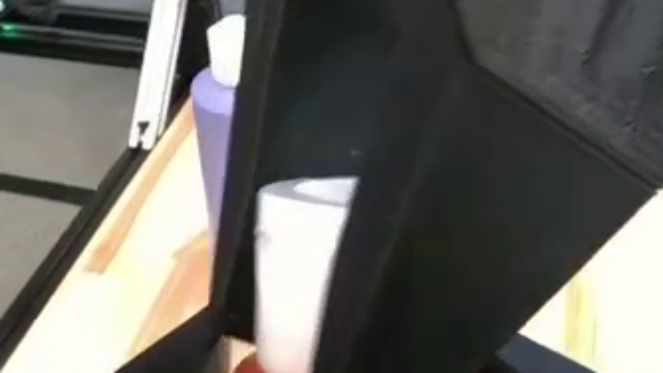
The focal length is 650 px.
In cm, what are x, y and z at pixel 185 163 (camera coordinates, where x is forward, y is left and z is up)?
(48.2, 11.0, 1.7)

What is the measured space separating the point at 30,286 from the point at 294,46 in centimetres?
35.6

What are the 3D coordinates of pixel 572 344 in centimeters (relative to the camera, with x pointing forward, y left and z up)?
(36.6, -13.4, -8.8)

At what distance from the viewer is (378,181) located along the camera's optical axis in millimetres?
59

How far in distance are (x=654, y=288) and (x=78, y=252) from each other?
359mm

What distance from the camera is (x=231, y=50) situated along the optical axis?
0.293 metres

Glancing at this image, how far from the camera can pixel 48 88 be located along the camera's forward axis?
2.151 metres

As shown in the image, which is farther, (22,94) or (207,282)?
(22,94)

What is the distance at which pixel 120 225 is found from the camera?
0.429 meters

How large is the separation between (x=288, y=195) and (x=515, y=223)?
0.026 metres

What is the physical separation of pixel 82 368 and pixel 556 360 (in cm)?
31.5

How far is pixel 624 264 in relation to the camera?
0.415m

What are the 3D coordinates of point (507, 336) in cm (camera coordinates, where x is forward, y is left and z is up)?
(6.4, -1.7, -1.5)

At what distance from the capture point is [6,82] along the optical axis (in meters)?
2.181

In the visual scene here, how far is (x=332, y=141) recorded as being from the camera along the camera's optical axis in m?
0.093

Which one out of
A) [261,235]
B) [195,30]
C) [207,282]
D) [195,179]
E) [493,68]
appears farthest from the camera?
[195,30]

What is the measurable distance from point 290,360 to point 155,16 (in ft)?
1.585

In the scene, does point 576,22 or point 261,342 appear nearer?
point 576,22

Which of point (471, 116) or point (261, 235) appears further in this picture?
point (261, 235)

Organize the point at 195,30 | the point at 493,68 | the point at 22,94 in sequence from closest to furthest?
the point at 493,68 → the point at 195,30 → the point at 22,94

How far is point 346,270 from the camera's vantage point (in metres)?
0.061

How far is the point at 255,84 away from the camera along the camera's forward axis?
90 millimetres

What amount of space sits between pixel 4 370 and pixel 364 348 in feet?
1.128
